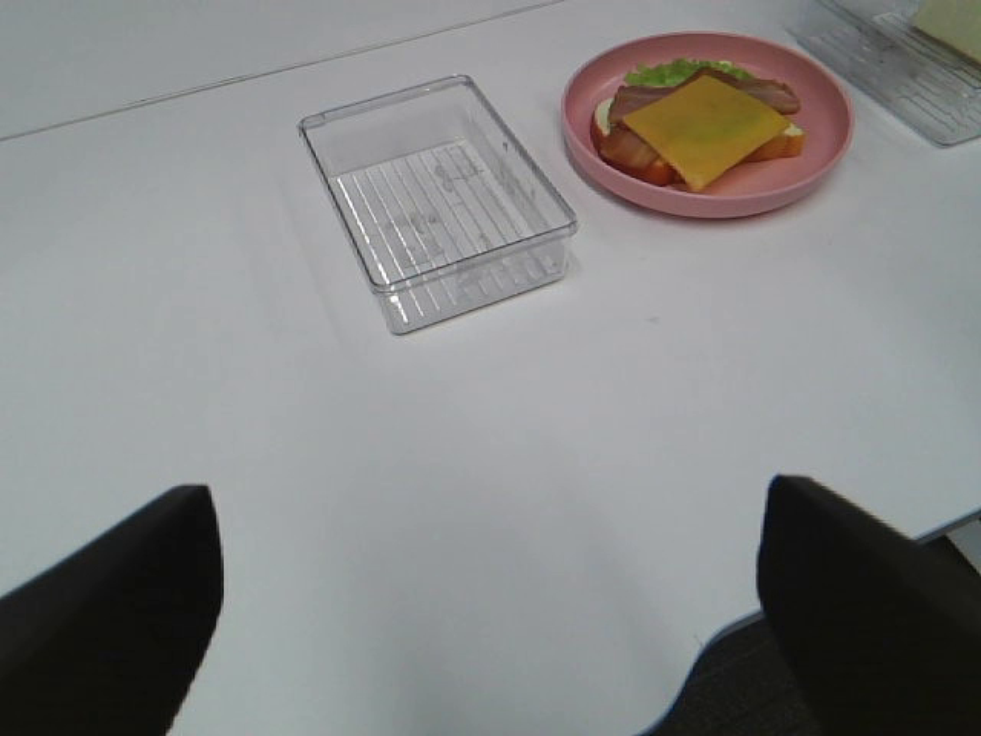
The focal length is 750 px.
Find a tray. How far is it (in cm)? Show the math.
Position in the image: (437, 201)
Endpoints: (350, 236), (527, 155)
Apparent size = √((527 − 350)² + (236 − 155)²) = 195 px
Physical size ≈ 13.6 cm
Distance from the camera = focal length × physical size / apparent size = 750 × 13.6 / 195 = 52.3 cm
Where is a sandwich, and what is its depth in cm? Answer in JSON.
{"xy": [701, 124], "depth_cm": 54.4}
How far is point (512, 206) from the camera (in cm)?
54.5
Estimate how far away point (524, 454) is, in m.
0.412
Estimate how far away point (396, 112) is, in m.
0.565
